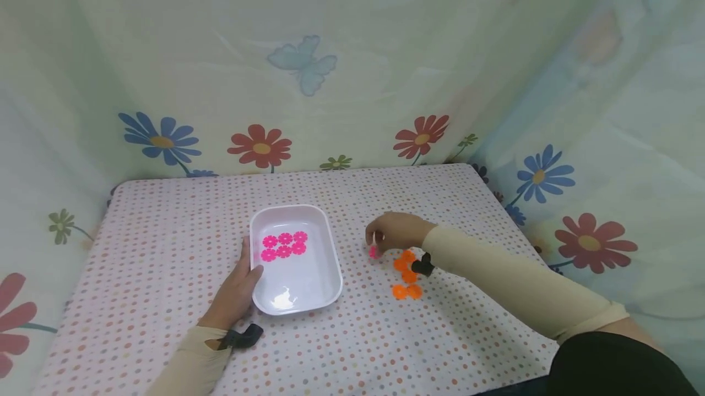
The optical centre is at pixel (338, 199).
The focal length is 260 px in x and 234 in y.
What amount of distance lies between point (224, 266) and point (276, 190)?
24.3 cm

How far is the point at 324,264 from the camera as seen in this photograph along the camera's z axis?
22.63 inches

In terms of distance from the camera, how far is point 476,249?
0.373m

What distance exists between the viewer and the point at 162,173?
2.182 feet

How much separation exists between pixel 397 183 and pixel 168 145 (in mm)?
583

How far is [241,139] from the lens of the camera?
60.5 centimetres

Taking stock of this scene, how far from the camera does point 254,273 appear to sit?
471 mm

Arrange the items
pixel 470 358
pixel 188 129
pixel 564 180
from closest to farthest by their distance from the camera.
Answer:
pixel 470 358 < pixel 188 129 < pixel 564 180

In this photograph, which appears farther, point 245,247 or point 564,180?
point 564,180

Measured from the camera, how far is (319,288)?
0.531 metres

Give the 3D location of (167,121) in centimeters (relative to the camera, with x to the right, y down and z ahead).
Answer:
(-34.1, -17.3, 52.3)

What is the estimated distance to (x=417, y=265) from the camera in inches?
18.66

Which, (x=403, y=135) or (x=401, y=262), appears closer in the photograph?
(x=401, y=262)

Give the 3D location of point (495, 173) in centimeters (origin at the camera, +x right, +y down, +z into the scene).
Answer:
(50.5, -9.1, 84.1)

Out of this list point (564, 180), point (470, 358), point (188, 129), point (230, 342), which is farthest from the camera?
point (564, 180)

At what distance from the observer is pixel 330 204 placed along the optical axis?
688 mm

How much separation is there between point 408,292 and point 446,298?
0.274ft

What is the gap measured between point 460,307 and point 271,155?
58.4cm

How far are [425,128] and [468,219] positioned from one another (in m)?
0.295

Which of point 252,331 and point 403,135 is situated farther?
point 403,135

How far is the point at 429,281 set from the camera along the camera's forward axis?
0.574 meters

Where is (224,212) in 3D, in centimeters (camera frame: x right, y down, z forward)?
(-27.8, 3.6, 63.6)

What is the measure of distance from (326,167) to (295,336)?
0.471 meters
